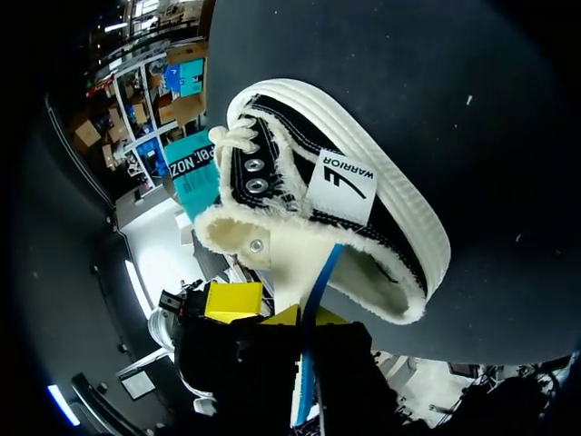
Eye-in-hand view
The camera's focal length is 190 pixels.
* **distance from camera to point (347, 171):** 4in
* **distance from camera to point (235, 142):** 4in
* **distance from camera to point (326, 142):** 4in
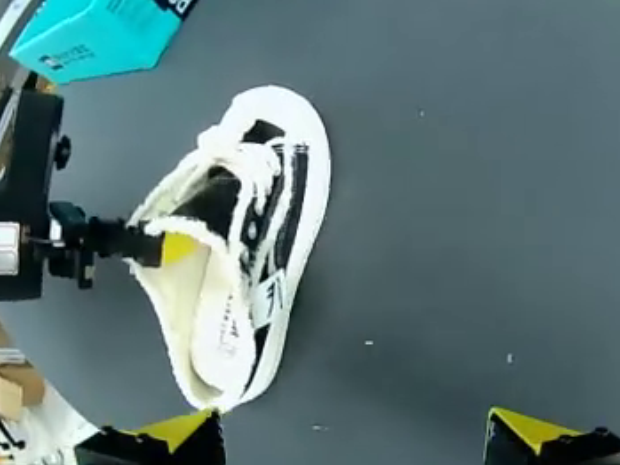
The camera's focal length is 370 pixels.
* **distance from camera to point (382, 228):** 11in
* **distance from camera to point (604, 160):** 9in
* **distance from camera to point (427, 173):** 11in
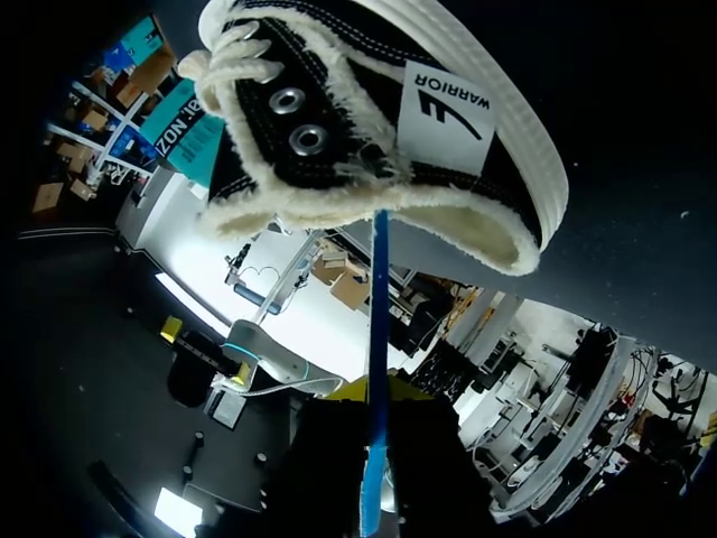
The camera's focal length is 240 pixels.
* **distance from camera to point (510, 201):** 3in
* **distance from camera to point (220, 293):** 116in
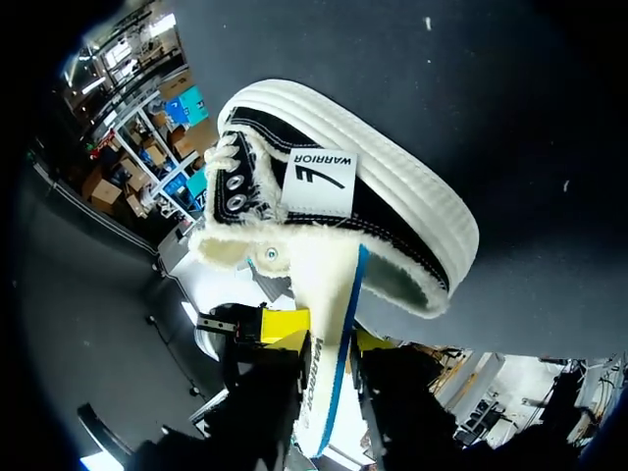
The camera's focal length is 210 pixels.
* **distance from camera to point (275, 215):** 4in
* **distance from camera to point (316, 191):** 4in
